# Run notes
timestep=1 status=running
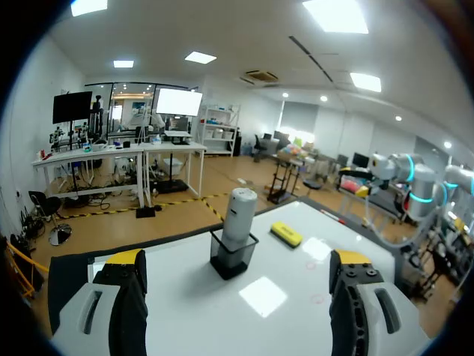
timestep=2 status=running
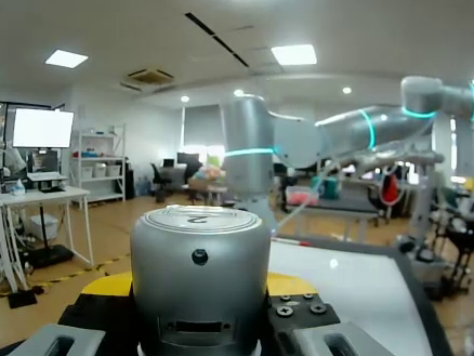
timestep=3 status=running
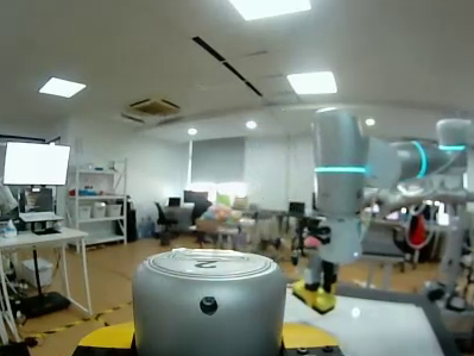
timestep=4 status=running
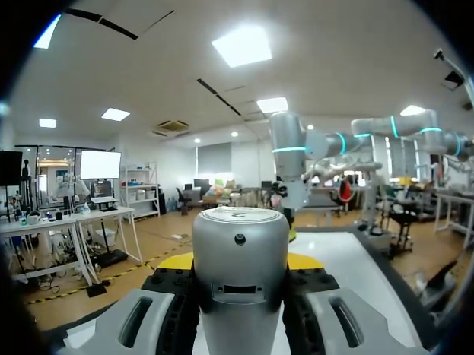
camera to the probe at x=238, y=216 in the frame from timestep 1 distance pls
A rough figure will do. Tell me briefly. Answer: Approximately 27 centimetres.
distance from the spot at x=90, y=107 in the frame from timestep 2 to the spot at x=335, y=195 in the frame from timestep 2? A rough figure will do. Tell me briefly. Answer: About 483 centimetres, straight-line.
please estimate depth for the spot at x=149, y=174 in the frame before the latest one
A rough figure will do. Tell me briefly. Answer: Estimated at 564 centimetres.
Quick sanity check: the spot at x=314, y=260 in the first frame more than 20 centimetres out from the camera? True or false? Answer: true
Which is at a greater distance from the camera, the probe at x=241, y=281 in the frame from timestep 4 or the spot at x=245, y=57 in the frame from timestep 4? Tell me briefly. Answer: The spot at x=245, y=57 in the frame from timestep 4 is more distant.
